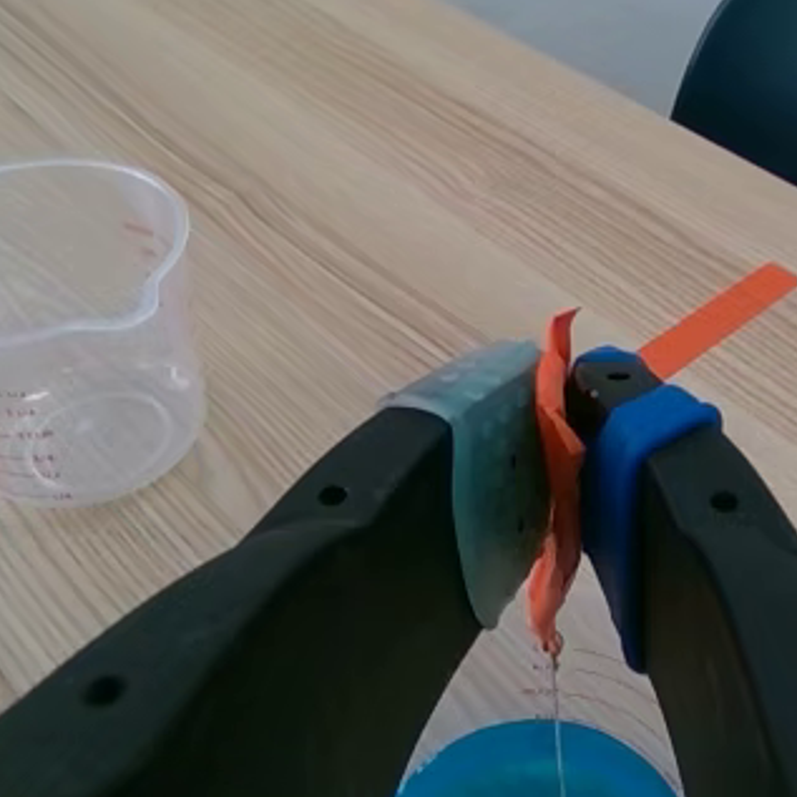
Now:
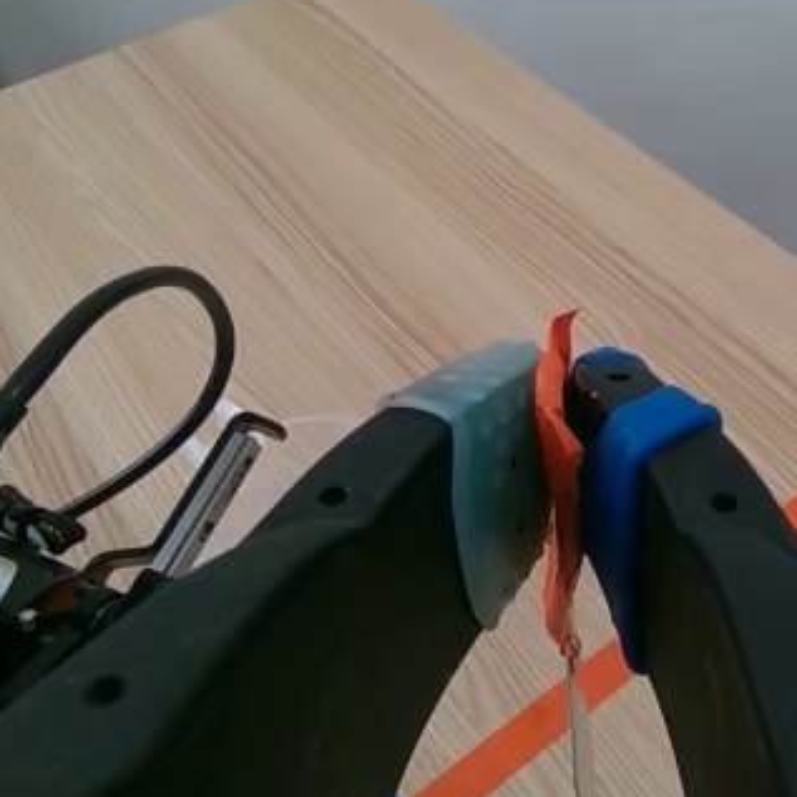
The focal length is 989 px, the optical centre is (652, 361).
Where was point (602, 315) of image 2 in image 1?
[440, 159]
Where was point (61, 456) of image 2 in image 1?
out of view
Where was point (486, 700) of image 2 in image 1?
hidden
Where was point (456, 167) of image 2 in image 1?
[270, 28]
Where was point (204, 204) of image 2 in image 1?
out of view
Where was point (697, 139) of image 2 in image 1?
hidden
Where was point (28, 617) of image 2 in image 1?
out of view
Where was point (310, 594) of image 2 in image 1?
on the gripper
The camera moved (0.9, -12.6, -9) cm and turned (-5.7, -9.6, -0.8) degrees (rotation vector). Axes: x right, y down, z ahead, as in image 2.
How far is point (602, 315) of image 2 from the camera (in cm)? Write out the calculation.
Same point in image 1: (440, 159)
Lens distortion: small
With the camera's turn undone = (440, 159) rotated by (5.7, 9.6, 0.8) degrees = (609, 58)
Parallax in y = 58 − 315 = -257 px
Pixels from centre = 58 − 361 = -303 px
Depth = (focal length × move down − pixels from centre × move ahead) ÷ parallax = (989 × (-12.6) − (-303) × (-9)) ÷ (-257) = (-12461.4 − 2727) ÷ (-257) = -15188.4 ÷ (-257) = 59.1 cm
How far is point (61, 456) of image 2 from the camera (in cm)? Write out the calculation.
Same point in image 1: out of view, so can't triangulate
Estimated depth ≈ 52.3 cm
